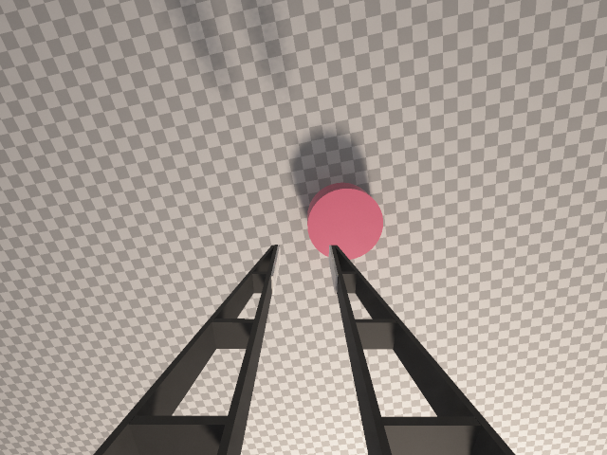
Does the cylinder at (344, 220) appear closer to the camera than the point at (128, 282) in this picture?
Yes
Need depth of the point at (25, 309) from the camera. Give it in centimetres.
21 cm
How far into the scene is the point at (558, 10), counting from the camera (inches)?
6 in
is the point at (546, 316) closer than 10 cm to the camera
No
